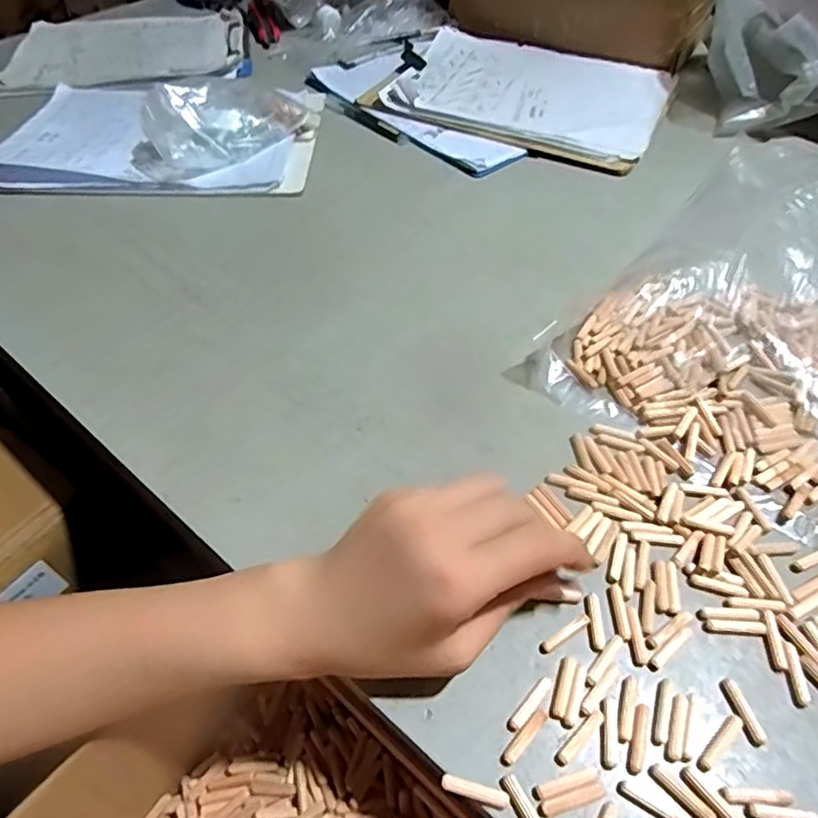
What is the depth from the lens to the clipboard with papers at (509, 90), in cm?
69.9
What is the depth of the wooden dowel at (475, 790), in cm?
26.3
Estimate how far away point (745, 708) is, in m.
0.282
